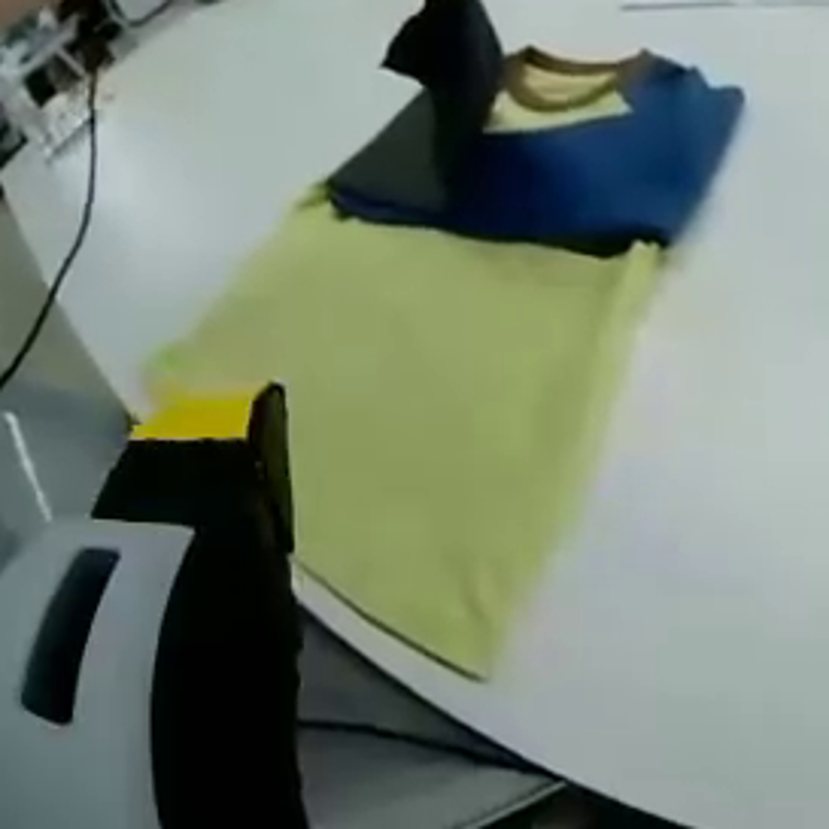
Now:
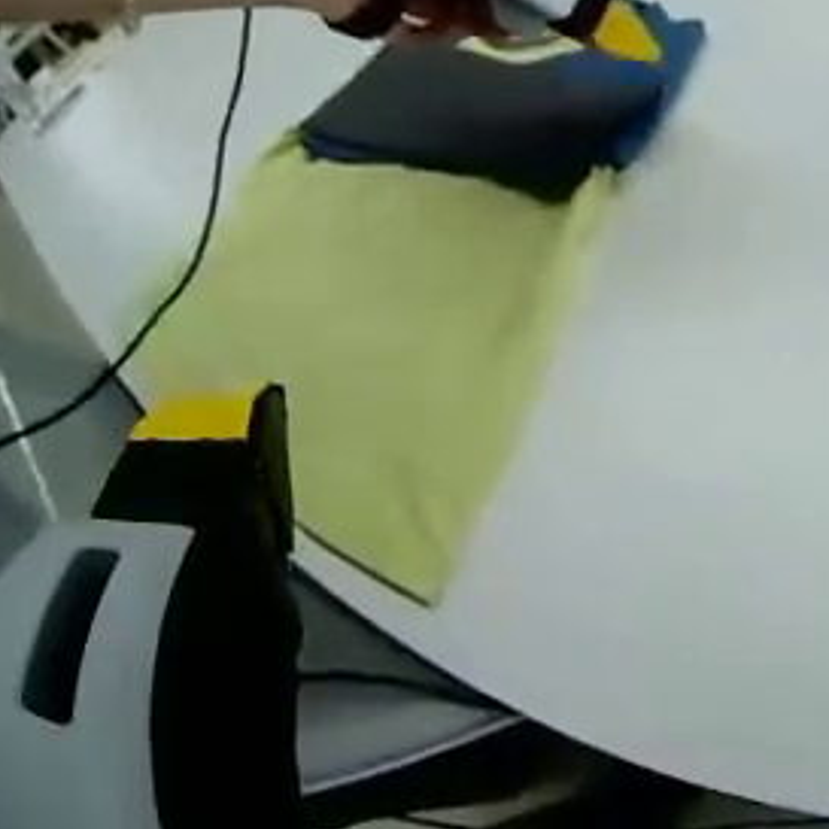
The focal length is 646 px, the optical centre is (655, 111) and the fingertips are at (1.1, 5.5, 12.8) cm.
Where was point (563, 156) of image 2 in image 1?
[607, 224]
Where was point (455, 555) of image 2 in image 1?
[504, 628]
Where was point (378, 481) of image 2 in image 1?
[426, 556]
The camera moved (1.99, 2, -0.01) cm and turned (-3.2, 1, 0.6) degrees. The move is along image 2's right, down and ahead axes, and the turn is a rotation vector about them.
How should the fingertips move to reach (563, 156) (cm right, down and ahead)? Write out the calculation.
Match in image 1: (607, 224)
Lens distortion: small
With the camera's turn undone = (607, 224) rotated by (3.2, -1, -0.6) degrees = (597, 188)
Parallax in x = 597 - 563 = 34 px
Pixels from centre = 597 - 655 = -58 px
Depth = (focal length * move right - pixels from centre * move ahead) / parallax = (646 * 1.99 - (-58) * (-0.01)) / 34 = (1285.54 - 0.58) / 34 = 1284.96 / 34 = 37.8 cm
Right of the camera = (x - centre x) * depth / focal length = (563 - 655) * 37.8 / 646 = -5.4 cm
Down from the camera = (y - centre y) * depth / focal length = (156 - 111) * 37.8 / 646 = 2.6 cm
Offset = (right, down, depth) - fingertips = (-5.4, 2.6, 37.8) - (1.1, 5.5, 12.8) = (-6.5, -2.9, 25.0) cm
Would closing now pinch that exact spot? no
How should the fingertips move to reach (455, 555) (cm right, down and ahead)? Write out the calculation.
Match in image 1: (504, 628)
Lens distortion: too large to triangulate
Estimated depth: about 20.6 cm
Right of the camera: about -8.1 cm
Down from the camera: about 18.0 cm
Offset = (right, down, depth) - fingertips = (-8.1, 18.0, 20.6) - (1.1, 5.5, 12.8) = (-9.2, 12.5, 7.8) cm
Would closing now pinch that exact spot? no
